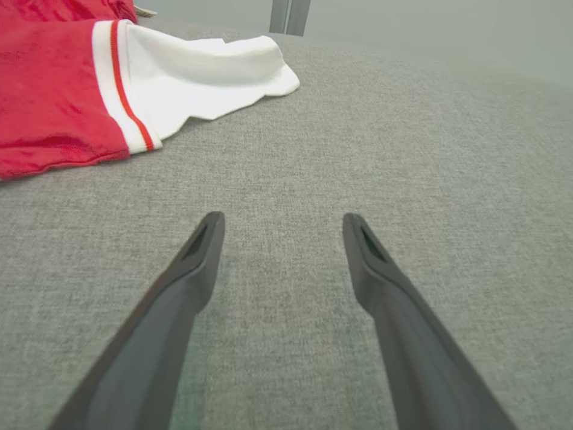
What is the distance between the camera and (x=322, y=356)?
10.6 centimetres

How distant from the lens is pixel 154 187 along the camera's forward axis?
0.13 metres

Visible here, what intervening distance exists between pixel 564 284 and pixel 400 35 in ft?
2.23

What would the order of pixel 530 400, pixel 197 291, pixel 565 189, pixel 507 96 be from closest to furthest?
pixel 197 291, pixel 530 400, pixel 565 189, pixel 507 96

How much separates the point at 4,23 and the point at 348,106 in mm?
241

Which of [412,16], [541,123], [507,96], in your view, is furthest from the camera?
[412,16]

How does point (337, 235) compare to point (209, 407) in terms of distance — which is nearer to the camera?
point (209, 407)

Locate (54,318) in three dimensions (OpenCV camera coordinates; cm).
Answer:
(-7.9, 3.5, 9.6)

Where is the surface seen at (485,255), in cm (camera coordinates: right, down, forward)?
(9.7, 2.0, 14.6)

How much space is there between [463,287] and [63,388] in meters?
0.16

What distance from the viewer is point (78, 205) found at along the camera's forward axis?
0.398 feet

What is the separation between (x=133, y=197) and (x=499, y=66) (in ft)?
3.10

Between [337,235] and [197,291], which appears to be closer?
[197,291]

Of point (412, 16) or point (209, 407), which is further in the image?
point (412, 16)

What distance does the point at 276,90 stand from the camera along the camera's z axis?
7.76 inches

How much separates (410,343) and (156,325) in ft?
0.18

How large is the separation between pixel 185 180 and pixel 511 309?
0.523 ft

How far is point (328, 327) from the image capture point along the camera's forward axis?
0.368 ft

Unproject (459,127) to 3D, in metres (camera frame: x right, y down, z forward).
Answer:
(0.129, -0.066, 0.220)

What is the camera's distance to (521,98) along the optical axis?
0.29 m

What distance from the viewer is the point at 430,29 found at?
2.131ft

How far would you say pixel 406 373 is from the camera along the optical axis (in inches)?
2.46

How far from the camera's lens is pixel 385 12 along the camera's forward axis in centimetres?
61.0
